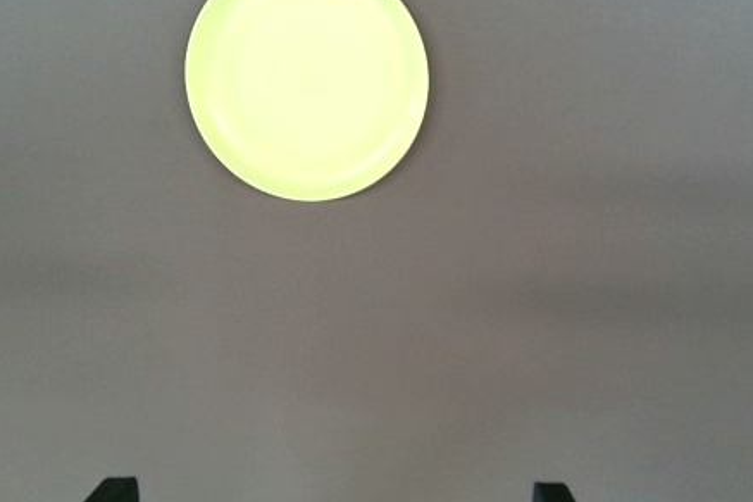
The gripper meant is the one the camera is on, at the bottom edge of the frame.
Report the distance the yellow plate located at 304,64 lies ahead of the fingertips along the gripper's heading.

14.7 inches.

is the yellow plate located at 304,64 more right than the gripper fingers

No.

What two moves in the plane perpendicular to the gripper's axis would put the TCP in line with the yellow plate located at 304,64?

Left by 2.0 inches, then up by 6.5 inches.

